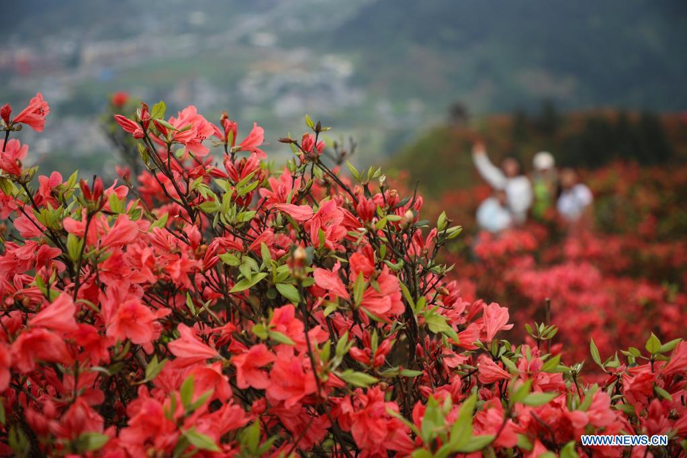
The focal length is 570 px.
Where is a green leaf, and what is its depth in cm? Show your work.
Pixel: (463, 424)
Edge pixels: (454, 450), (473, 393)
Span in the image = sqrt((473 - 454)^2 + (450 - 393)^2) = 60 px
True span: about 4.0 cm
Distance from the camera = focal length * true span / span in the image = 570 * 4.0 / 60 = 38.0 cm
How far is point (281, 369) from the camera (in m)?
0.393
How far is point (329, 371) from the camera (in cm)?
39.4
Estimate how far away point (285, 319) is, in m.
0.399
